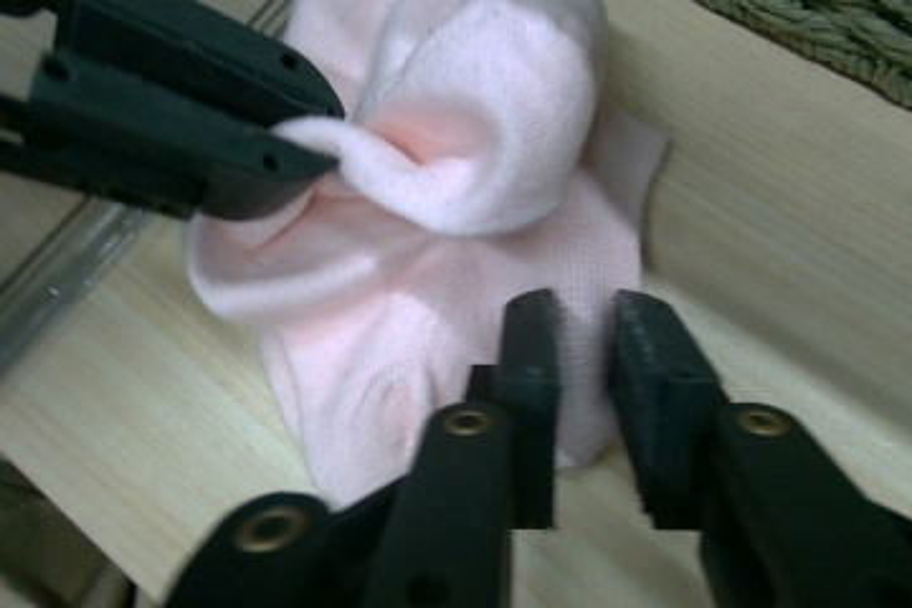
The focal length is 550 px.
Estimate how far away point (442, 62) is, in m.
0.084
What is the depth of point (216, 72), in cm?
8.7
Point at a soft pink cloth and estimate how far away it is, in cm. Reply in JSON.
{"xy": [475, 209], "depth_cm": 8.3}
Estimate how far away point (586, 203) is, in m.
0.102
